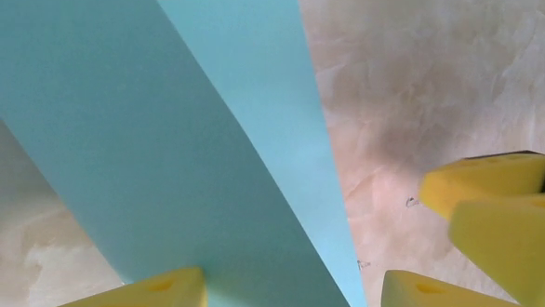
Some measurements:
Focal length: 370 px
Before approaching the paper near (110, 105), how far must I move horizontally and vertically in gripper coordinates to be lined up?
0.045 metres to the left and 0.044 metres up.
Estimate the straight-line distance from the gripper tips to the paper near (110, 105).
0.064 metres.
